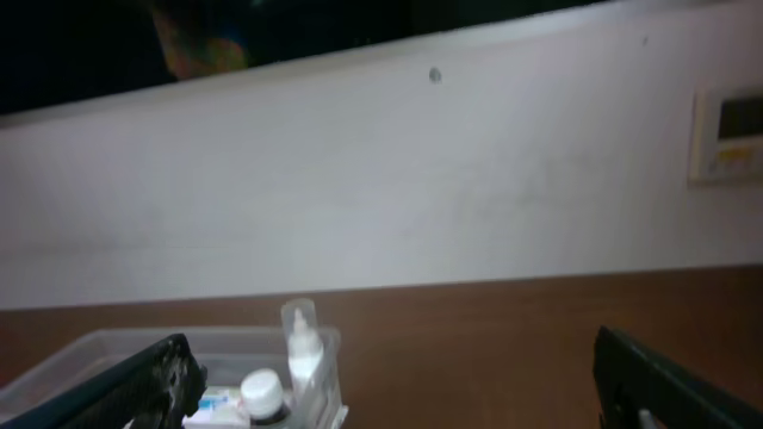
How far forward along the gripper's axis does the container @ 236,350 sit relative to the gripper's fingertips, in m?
Around 0.249 m forward.
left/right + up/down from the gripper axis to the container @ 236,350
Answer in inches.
Shift 6.2 in left and 9.5 in down.
